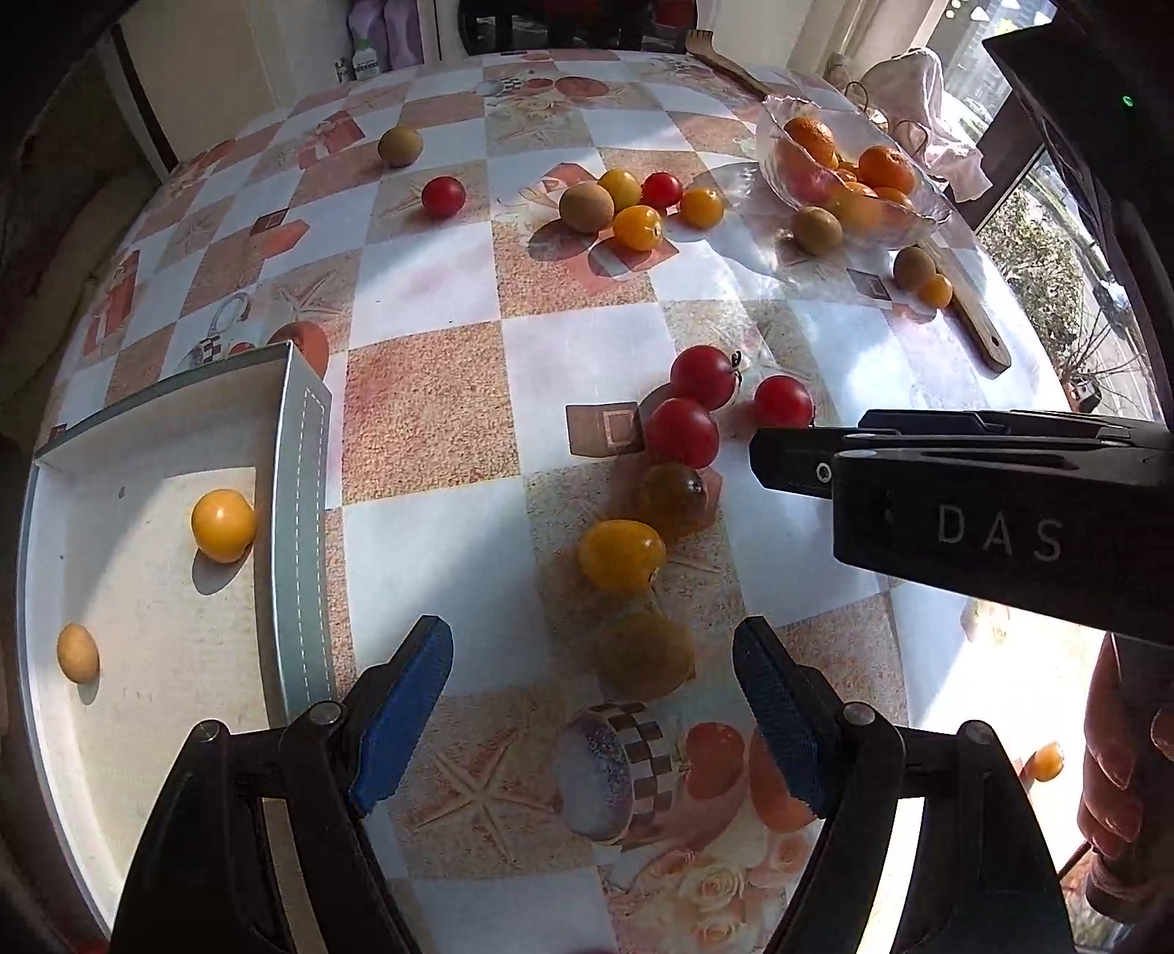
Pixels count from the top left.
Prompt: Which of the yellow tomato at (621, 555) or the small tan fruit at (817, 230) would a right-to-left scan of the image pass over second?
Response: the yellow tomato

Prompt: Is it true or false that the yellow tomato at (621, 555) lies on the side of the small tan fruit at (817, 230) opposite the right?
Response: true

